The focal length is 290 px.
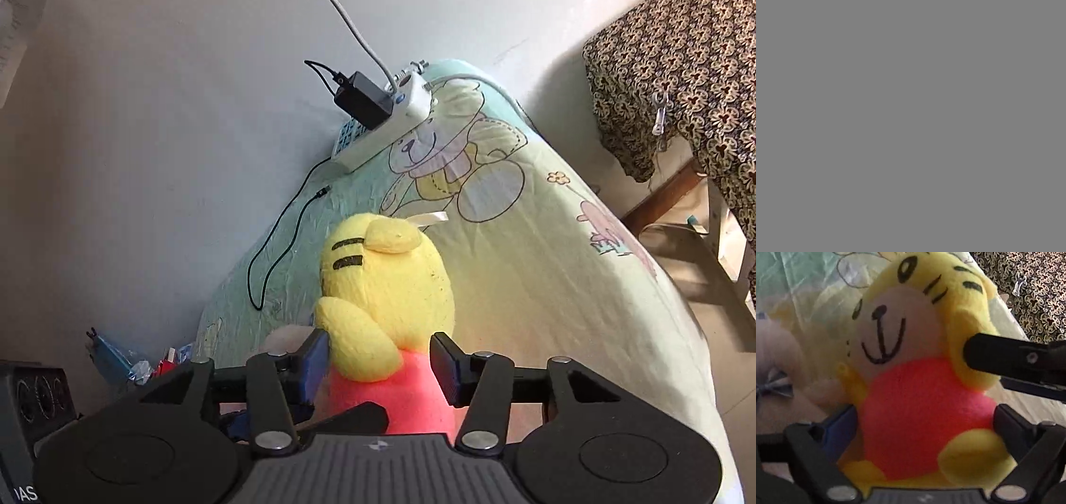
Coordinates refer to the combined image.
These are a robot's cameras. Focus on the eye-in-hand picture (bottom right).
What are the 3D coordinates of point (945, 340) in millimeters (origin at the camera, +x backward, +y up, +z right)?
(-155, 20, 19)

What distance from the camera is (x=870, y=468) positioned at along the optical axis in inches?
6.76

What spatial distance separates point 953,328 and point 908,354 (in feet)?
0.103

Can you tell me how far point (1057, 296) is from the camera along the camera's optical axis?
520 millimetres

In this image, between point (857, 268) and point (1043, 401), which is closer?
point (1043, 401)

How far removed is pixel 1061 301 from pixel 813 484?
23.01 inches

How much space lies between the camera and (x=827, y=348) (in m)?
0.250

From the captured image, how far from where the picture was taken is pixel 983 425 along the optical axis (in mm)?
143

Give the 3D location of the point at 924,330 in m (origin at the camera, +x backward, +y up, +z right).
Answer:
(-0.161, 0.027, 0.008)

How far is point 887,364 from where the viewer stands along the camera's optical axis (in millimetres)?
176

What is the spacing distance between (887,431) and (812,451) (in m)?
0.082

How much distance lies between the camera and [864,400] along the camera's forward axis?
18.7 cm

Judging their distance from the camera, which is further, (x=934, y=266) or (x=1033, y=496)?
(x=934, y=266)

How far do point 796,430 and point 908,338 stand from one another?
9.1cm

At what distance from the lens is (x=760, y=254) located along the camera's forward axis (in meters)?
0.289

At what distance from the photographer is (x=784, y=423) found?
0.164 metres

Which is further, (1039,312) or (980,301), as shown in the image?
(1039,312)

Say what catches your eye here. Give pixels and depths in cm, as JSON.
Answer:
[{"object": "bed sheet", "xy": [764, 256], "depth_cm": 28.8}]
